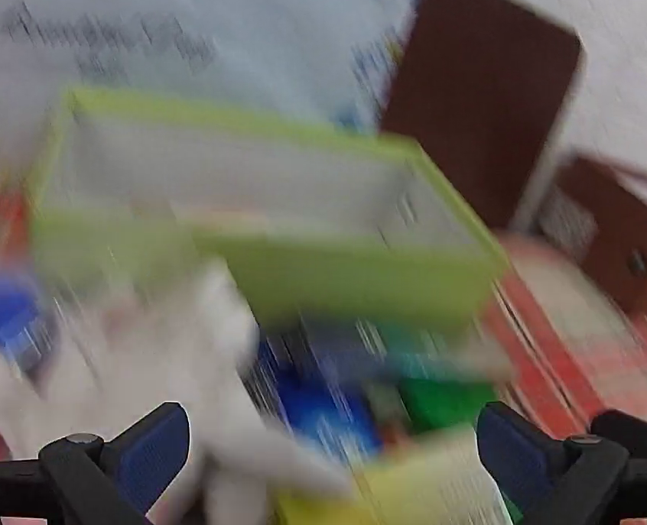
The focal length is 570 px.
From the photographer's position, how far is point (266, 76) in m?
0.43

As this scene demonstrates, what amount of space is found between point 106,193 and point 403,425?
0.879 feet

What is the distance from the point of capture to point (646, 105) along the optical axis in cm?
61.3

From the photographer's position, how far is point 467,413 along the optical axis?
32.1 cm

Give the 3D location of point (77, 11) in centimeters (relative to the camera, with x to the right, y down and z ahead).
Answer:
(-17.6, -18.0, 35.1)

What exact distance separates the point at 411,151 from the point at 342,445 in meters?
0.26

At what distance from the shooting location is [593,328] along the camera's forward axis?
0.49 m

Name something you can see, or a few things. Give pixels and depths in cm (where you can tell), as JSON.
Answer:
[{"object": "blue packet", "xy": [331, 419], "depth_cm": 28.5}, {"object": "lime-green open box", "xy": [262, 281], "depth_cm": 29.6}, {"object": "green pack", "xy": [447, 396], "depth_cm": 32.2}, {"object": "yellow-green carton", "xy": [401, 510]}]

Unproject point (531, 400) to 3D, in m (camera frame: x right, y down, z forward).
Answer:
(0.150, 0.099, 0.383)

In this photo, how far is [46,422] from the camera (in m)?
0.20

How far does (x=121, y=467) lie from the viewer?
9.9 cm

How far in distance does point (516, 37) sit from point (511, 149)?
0.12 metres

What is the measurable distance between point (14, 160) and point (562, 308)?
0.49 metres

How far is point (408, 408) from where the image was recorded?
1.031 ft

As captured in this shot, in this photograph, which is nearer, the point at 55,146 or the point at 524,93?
the point at 55,146

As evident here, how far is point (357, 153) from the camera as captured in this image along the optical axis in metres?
0.44

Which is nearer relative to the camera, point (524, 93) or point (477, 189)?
point (524, 93)
